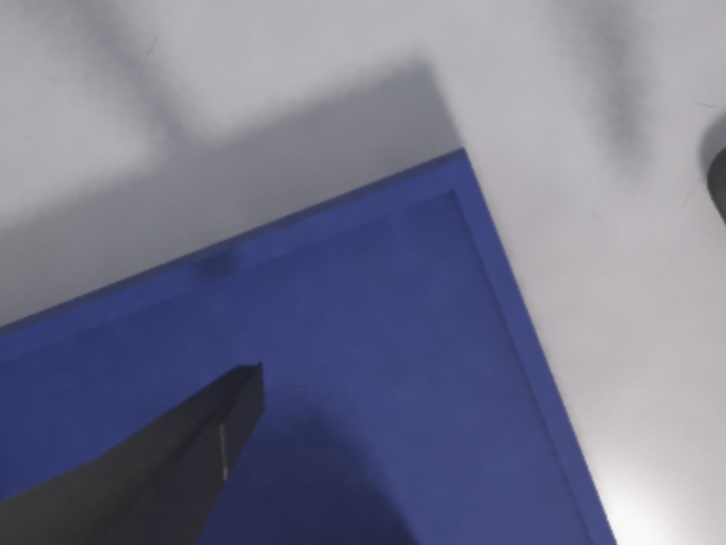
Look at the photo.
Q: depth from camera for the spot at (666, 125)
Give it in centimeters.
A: 14.8 cm
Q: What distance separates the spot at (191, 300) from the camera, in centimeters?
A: 17.7 cm
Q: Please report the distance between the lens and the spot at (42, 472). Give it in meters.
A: 0.199 m
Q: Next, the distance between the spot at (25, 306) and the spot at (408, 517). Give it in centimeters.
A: 12.6 cm
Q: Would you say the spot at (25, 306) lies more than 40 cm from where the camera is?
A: No
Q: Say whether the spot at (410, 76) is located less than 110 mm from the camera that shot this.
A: No
